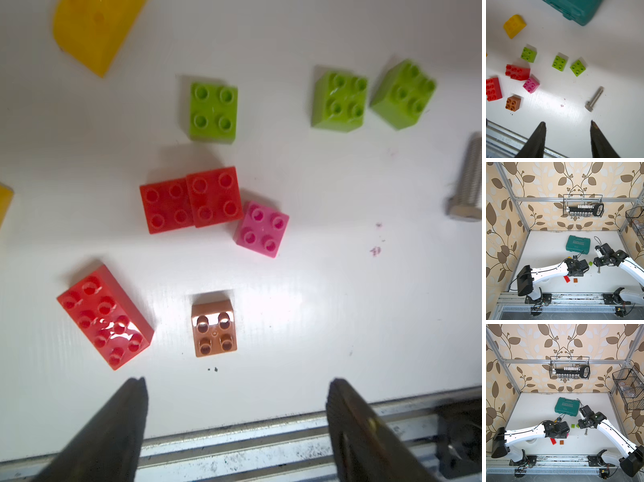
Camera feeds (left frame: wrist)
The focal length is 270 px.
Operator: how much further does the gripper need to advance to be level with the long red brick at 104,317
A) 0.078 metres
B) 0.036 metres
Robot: A
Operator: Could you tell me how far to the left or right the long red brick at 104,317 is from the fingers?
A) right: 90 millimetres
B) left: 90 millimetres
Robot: B
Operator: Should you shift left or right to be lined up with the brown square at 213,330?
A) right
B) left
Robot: B
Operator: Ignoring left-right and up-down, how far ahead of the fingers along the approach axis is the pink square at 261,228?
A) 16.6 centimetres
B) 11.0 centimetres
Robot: B
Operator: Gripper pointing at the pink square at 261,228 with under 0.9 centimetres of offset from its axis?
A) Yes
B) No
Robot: B
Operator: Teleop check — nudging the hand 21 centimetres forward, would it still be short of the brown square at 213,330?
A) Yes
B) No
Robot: B
